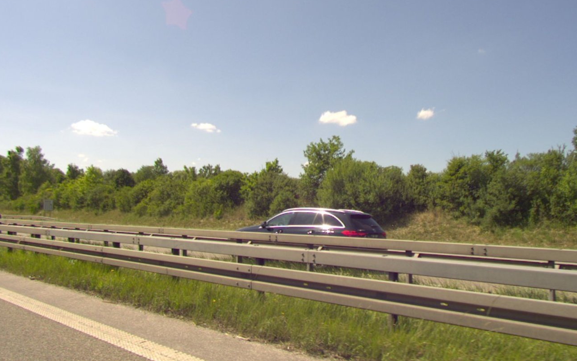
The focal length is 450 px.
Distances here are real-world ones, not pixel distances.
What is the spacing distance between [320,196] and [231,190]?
15465 mm

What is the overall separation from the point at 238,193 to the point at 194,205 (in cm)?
605

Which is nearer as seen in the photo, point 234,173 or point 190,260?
point 190,260

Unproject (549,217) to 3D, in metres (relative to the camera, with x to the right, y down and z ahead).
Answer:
(16.39, 2.27, 27.61)

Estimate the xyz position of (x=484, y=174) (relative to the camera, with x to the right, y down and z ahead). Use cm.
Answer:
(1395, -37, 3146)

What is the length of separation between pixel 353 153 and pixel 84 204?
2013 inches

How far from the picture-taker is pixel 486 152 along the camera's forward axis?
1268 inches

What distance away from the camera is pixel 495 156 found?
31.8m

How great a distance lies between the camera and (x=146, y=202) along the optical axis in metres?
60.1

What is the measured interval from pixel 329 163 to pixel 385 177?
270 inches

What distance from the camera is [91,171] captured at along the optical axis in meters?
77.0

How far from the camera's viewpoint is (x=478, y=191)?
31.5 meters

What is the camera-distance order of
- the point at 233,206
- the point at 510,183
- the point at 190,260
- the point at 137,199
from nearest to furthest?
the point at 190,260 → the point at 510,183 → the point at 233,206 → the point at 137,199

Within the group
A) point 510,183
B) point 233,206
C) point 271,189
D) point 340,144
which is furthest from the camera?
point 233,206

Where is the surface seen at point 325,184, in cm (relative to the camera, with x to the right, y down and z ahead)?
(318, 35, 3780)

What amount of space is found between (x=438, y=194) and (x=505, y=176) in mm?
5511

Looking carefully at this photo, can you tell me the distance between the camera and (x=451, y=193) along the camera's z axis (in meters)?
32.5

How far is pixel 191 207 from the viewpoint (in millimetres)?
53018

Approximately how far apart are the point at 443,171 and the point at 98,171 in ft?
204

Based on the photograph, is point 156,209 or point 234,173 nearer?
point 234,173

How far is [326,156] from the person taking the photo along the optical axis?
42.2 meters

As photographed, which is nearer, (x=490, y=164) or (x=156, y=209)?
(x=490, y=164)

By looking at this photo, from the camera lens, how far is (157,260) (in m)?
11.1
